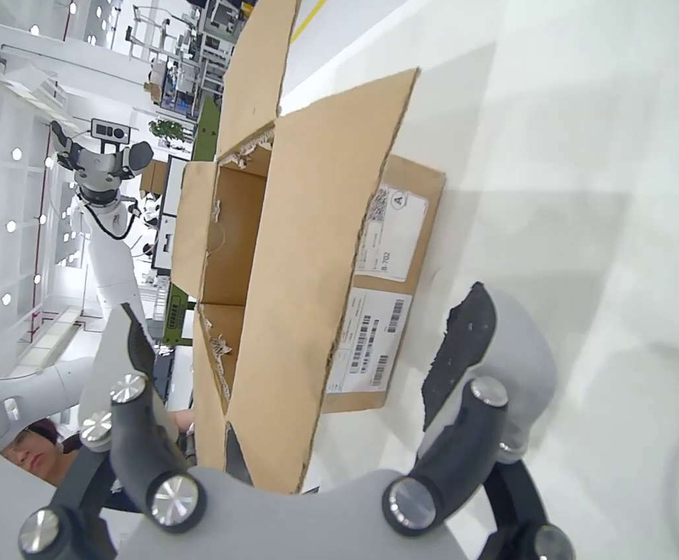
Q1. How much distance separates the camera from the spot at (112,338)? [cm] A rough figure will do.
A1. approximately 9cm

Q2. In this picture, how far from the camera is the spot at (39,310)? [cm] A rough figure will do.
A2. approximately 508cm

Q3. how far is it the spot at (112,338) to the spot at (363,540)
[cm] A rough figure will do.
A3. approximately 9cm

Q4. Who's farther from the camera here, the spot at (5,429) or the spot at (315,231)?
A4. the spot at (5,429)

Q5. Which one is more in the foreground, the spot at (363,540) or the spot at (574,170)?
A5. the spot at (363,540)

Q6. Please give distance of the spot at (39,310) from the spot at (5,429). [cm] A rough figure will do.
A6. approximately 691cm

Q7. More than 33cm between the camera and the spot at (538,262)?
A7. no

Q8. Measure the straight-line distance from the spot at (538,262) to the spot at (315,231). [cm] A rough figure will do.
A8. approximately 16cm

